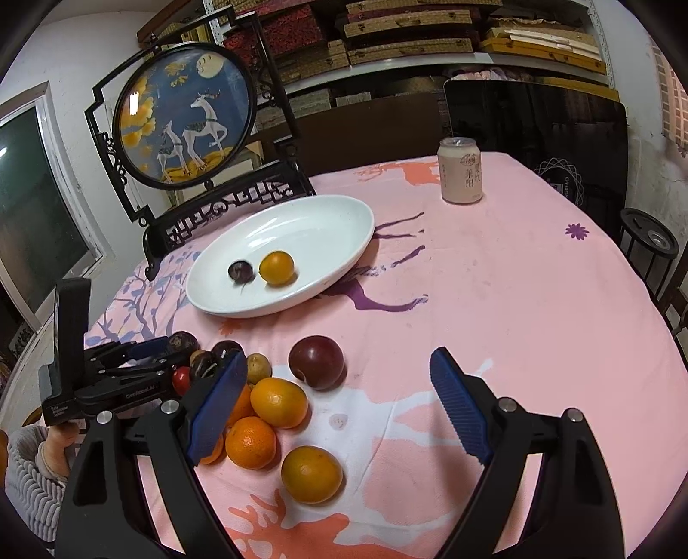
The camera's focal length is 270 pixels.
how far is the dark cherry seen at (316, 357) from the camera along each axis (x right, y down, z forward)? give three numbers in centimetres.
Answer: (-1.7, 5.3, 17.7)
